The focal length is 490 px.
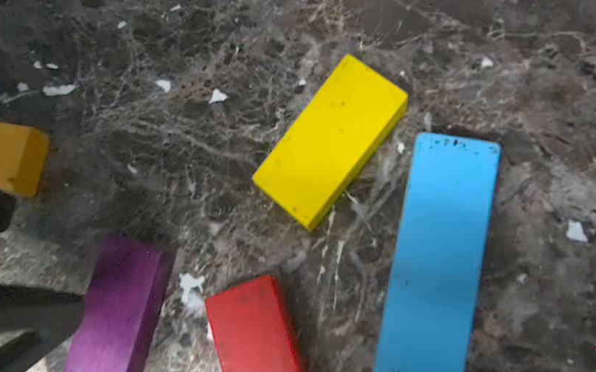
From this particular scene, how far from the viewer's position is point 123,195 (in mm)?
220

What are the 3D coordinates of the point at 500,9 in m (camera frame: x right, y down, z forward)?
(0.079, -0.065, 0.209)

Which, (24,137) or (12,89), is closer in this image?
(24,137)

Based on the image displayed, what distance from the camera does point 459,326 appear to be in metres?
0.172

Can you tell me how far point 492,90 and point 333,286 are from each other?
0.094 m

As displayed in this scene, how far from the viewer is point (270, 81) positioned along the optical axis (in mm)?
220

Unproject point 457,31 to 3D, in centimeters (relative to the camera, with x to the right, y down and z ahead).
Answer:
(6.3, -5.8, 21.0)

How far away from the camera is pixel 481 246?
0.177 meters

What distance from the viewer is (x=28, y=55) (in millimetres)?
246

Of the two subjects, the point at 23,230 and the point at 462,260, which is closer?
the point at 462,260

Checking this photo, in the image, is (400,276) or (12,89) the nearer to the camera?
(400,276)

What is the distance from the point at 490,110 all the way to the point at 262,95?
92 millimetres

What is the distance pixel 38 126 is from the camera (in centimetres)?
23.6

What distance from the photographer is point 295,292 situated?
0.198 metres

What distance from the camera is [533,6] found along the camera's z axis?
0.207 m

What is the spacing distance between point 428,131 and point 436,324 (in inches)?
2.82

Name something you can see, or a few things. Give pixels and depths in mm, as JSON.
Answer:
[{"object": "yellow block", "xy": [330, 140], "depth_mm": 194}, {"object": "red block", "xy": [260, 367], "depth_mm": 180}, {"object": "cyan block", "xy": [435, 268], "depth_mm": 178}]

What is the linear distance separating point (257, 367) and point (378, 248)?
2.50 inches
